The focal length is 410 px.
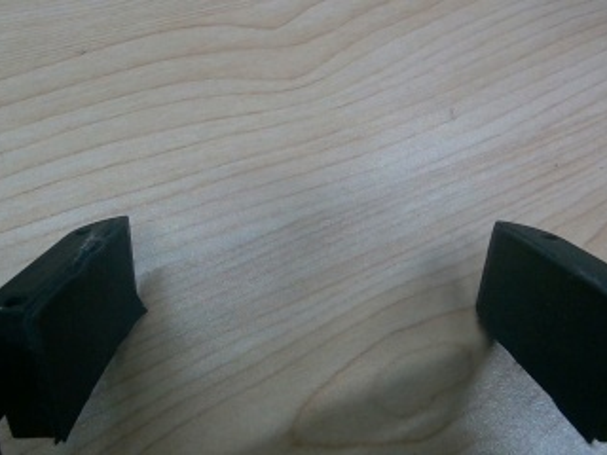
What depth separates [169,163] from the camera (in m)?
0.11

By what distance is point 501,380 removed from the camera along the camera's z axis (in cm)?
9.6

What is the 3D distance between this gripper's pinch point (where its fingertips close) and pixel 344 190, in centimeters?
2.0

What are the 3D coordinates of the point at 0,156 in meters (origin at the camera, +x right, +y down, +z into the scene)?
(-0.086, -0.020, 0.109)

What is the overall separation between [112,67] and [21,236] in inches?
2.42

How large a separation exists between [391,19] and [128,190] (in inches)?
4.25

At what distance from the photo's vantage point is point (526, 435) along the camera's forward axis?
9.1cm

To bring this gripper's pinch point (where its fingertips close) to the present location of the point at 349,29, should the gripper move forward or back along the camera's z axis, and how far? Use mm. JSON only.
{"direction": "forward", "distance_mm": 30}

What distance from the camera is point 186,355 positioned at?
91 millimetres

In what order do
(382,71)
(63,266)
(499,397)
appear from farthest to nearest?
1. (382,71)
2. (499,397)
3. (63,266)

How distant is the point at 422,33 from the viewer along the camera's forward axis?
0.476 ft

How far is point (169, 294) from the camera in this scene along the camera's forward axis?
0.10 metres

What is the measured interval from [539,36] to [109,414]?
0.17 meters

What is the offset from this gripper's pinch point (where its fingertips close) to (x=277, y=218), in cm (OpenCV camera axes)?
(-0.8, -0.9, -0.4)

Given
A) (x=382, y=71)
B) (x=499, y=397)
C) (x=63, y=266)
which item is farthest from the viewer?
(x=382, y=71)

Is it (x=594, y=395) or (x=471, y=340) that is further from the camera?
(x=471, y=340)

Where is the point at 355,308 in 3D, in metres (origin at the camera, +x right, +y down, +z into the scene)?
(0.012, 0.019, 0.100)

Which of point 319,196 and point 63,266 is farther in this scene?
point 319,196

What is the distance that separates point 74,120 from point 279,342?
88 millimetres

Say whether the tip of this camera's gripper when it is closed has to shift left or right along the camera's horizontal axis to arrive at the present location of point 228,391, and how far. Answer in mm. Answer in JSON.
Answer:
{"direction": "left", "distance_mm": 17}

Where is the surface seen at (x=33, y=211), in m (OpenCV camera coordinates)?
(-0.072, -0.004, 0.103)

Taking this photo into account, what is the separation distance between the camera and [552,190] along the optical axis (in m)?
0.12

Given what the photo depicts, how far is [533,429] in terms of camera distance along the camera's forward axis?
0.301ft

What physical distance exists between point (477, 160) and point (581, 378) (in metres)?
0.07

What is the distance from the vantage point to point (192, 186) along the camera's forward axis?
0.11 m

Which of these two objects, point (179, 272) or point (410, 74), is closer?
point (179, 272)

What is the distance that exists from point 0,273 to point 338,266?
84 millimetres
